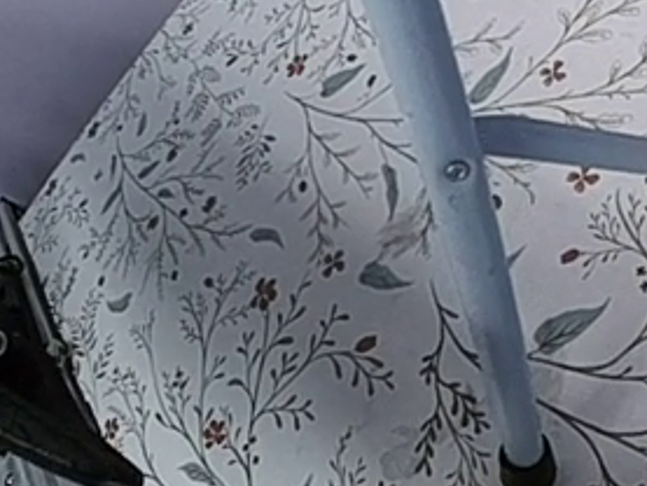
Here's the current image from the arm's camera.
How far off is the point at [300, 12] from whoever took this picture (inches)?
About 20.9 in from the camera.

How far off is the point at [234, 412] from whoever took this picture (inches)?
About 15.3 in from the camera.

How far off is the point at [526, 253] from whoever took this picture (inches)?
About 12.5 in from the camera.

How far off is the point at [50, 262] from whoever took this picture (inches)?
About 23.9 in from the camera.

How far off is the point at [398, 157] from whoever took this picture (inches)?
About 15.7 in from the camera.

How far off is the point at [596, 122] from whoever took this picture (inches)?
About 12.8 in from the camera.

